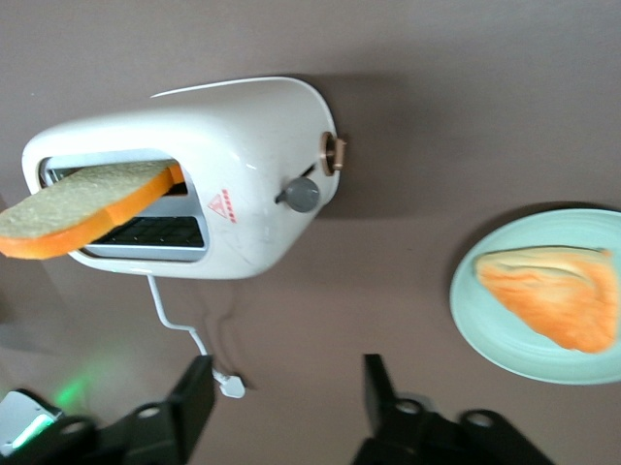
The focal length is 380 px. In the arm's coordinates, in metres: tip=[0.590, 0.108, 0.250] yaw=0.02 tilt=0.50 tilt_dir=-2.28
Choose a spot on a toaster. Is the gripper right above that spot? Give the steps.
Toaster: at (252, 127)
Where the gripper would land: (393, 170)
Gap right in the image ~ -0.073 m
Gap up in the image ~ 0.067 m
Image right, in the arm's axes = (cos(yaw), sin(yaw)) = (cos(0.02), sin(0.02)) = (1.000, 0.020)
Image up, in the arm's axes = (-sin(yaw), cos(yaw)) = (-0.020, 1.000)
Move = gap right * image right + gap up * image up = -0.073 * (1.000, 0.020) + 0.067 * (-0.020, 1.000) = (-0.074, 0.066) m
New position = tip + move = (0.590, 0.108) + (-0.074, 0.066) = (0.516, 0.174) m
Length of the move = sqrt((-0.074)**2 + 0.066**2) = 0.099 m
Lined up (within 0.02 m)? 0.099 >= 0.02, so no
